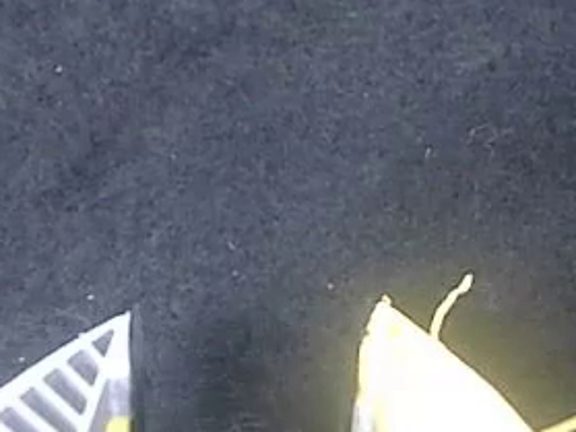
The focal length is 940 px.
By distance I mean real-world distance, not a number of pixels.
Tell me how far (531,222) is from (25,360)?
7.9 cm

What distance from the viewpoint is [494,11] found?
146 millimetres

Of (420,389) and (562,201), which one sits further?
(562,201)

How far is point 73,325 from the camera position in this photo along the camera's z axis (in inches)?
5.42

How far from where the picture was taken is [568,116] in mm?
148

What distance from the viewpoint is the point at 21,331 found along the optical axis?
0.137m

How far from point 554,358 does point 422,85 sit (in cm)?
4.6

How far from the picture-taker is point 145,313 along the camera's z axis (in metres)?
0.139

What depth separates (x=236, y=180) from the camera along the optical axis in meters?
0.141

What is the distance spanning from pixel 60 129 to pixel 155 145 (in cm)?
1.4

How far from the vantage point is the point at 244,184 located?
141 millimetres

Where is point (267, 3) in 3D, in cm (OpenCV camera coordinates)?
(-0.3, -3.2, 14.2)

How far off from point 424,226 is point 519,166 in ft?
0.057

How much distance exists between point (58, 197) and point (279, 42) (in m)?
0.041

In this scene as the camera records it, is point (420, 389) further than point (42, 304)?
No

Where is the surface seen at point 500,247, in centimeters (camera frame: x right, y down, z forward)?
(3.2, 0.5, 14.6)

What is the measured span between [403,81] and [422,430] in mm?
61

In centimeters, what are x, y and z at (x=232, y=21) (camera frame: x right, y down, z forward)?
(-0.8, -2.9, 14.1)

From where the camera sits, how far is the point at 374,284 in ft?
0.470

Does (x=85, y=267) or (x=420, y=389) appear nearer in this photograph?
(x=420, y=389)

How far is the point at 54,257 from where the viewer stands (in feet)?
0.452
